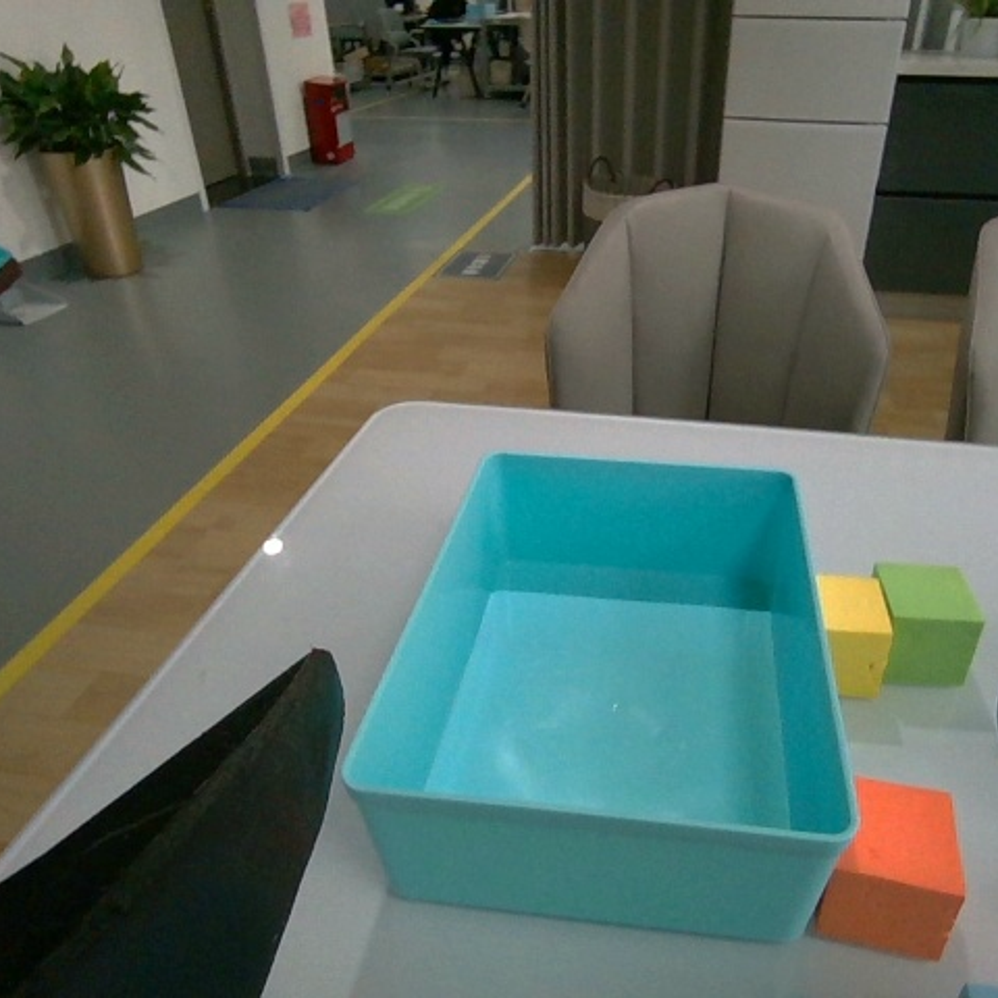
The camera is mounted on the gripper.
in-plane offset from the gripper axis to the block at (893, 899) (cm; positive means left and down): -13.8, 29.3
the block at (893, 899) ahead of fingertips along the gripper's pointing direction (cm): 17.4
